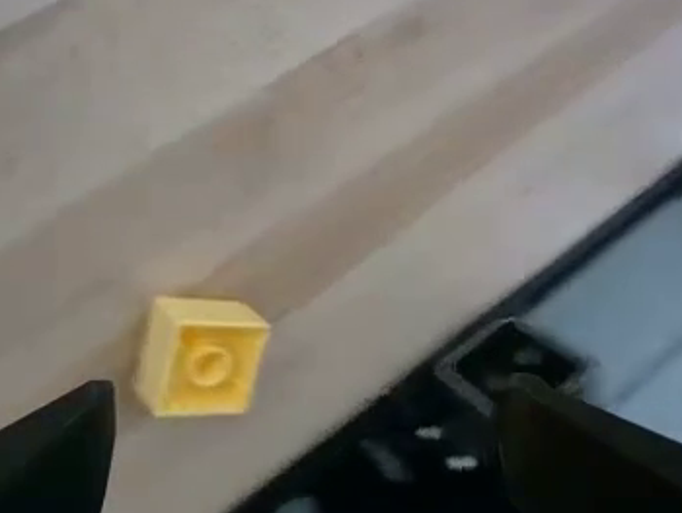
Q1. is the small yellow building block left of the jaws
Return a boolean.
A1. True

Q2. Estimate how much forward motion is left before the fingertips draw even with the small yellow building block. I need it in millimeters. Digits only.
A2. 79

